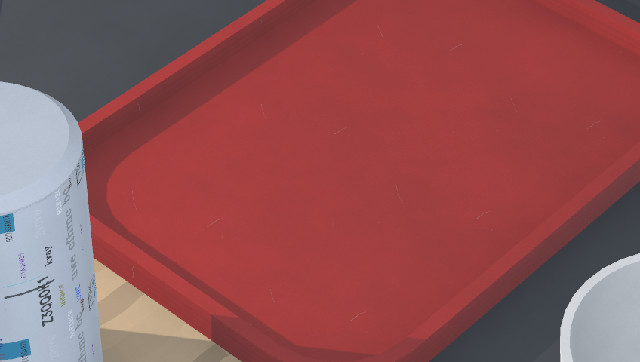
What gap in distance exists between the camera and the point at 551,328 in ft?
2.465

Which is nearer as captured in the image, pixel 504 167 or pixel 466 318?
pixel 466 318

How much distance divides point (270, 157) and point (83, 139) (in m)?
0.078

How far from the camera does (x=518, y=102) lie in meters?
0.842

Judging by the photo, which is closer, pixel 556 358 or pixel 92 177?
pixel 556 358

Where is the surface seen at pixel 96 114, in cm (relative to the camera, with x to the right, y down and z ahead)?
(-9.3, -2.8, 81.5)

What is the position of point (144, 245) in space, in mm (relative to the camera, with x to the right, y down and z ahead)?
(-69, 26, 775)

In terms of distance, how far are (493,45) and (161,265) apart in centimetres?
20.5

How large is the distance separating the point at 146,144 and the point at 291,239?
0.083 meters

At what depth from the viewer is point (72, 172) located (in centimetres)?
63.6

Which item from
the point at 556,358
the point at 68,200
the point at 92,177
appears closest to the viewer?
the point at 68,200

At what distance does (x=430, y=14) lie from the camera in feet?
2.906

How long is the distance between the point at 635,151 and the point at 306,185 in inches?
5.35

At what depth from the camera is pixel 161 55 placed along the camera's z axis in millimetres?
870

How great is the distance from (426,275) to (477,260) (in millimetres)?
22

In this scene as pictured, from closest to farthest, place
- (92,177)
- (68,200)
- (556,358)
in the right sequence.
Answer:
(68,200) < (556,358) < (92,177)

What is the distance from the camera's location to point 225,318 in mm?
730

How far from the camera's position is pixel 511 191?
31.50 inches

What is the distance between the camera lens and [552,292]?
76.5 cm

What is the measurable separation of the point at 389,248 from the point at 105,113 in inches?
5.32

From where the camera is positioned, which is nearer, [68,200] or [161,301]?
[68,200]

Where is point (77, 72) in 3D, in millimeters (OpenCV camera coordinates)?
(-107, -48, 860)

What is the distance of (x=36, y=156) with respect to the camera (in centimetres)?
63.5
